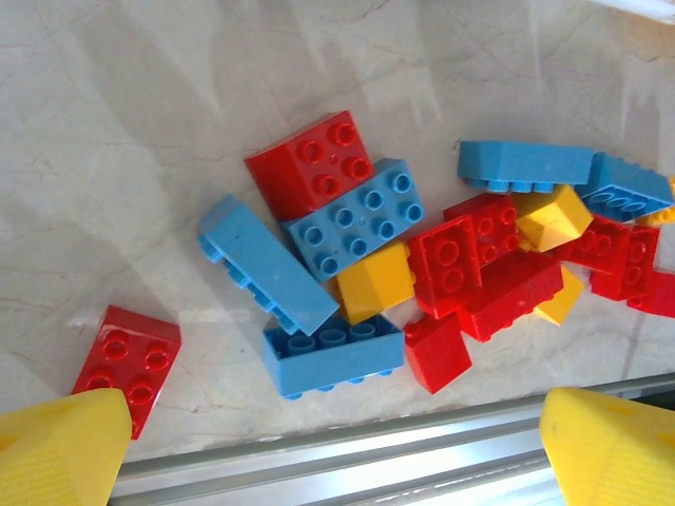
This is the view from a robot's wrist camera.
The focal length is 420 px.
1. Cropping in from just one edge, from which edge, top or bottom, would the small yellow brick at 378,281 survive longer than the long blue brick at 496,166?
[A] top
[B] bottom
A
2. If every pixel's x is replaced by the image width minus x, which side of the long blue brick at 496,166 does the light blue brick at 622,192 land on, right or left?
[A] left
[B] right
A
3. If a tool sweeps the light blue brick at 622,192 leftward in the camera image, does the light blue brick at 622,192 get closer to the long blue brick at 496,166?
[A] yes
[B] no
A
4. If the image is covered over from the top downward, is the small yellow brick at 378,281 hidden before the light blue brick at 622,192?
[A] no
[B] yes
A
